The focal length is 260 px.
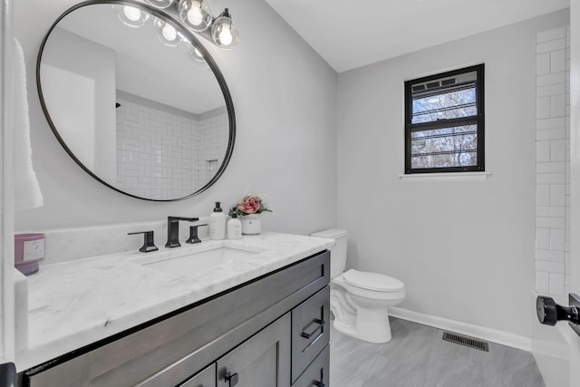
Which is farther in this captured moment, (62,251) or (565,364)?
(565,364)

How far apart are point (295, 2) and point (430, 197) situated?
1926 millimetres

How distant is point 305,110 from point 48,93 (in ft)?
5.86

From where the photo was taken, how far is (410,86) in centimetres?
253

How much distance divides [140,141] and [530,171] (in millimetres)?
2614

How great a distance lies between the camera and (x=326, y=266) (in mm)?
1297

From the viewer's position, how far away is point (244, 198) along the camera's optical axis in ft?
5.14

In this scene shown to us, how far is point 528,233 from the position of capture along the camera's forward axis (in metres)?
2.01

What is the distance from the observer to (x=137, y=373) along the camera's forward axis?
0.55 meters

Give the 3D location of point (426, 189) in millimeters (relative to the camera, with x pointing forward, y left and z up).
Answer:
(2406, -1240, 33)

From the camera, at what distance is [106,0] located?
1.06 m

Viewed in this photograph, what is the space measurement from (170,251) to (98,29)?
929mm

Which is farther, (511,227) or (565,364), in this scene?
(511,227)

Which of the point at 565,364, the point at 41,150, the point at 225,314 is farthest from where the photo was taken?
the point at 565,364

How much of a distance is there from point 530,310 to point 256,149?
238cm

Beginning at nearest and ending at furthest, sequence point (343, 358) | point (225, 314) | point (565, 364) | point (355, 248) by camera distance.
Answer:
point (225, 314)
point (565, 364)
point (343, 358)
point (355, 248)

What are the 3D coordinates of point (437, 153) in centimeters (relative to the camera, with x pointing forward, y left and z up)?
(241, -134, 36)

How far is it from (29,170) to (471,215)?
266cm

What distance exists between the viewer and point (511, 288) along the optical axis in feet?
6.82

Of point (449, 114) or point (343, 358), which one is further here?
point (449, 114)

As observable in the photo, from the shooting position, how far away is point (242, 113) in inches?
66.1

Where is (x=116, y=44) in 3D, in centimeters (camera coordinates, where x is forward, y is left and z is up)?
(111, 72, 62)

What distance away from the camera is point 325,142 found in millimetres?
2660
